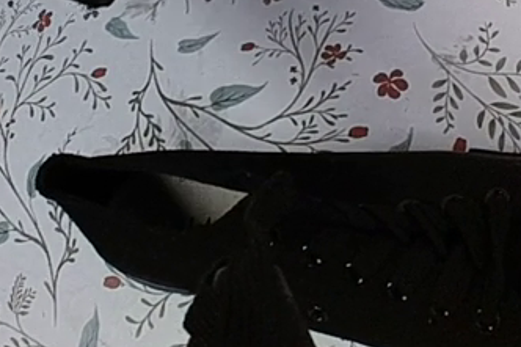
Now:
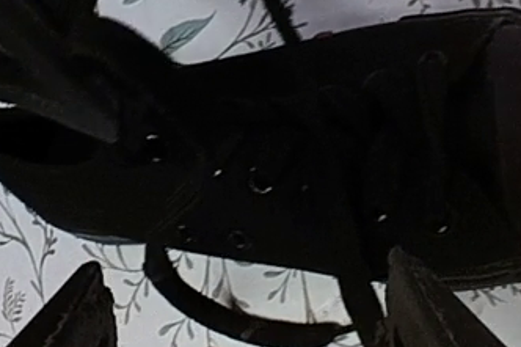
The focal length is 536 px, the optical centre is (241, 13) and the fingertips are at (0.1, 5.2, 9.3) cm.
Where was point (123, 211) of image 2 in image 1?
[178, 262]
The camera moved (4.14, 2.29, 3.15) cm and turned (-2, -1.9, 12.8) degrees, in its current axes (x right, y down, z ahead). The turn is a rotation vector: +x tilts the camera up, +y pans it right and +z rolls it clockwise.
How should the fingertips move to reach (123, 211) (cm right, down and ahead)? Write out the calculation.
Same point in image 1: (178, 262)
Lens distortion: large, but it has little effect on this depth
Without the rotation = (178, 262) rotated by (2, 1.9, -12.8) degrees = (250, 245)
Parallax in x = 250 − 123 = 127 px
Pixels from centre = 250 − 241 = 9 px
Depth = (focal length × move right − pixels from centre × move ahead) ÷ parallax = (536 × 4.14 − 9 × 3.15) ÷ 127 = (2219.04 − 28.35) ÷ 127 = 2190.69 ÷ 127 = 17.2 cm
Right of the camera ≈ -4.1 cm
Down from the camera ≈ 6.8 cm
From the fingertips = (right, down, depth) − fingertips = (-4.1, 6.8, 17.2) − (0.1, 5.2, 9.3) = (-4.2, 1.6, 7.9) cm
Would the fingertips close on that exact spot? no
